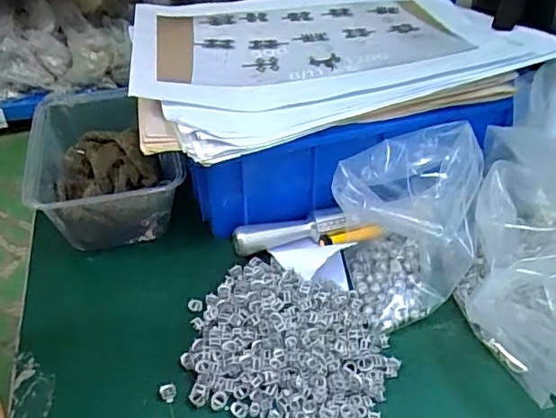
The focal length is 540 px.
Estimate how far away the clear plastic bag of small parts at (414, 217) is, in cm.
37.1
